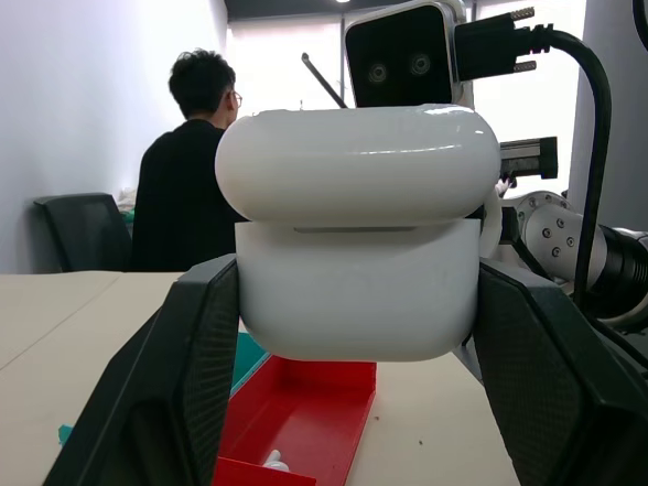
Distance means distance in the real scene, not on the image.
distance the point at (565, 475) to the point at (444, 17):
15.0 cm
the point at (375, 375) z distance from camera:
34.8 cm
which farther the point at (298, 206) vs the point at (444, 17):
the point at (444, 17)
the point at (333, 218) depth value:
8.1 cm
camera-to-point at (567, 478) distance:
6.4 cm
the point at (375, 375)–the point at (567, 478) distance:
29.3 cm
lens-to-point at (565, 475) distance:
6.3 cm
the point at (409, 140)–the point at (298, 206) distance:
2.3 cm
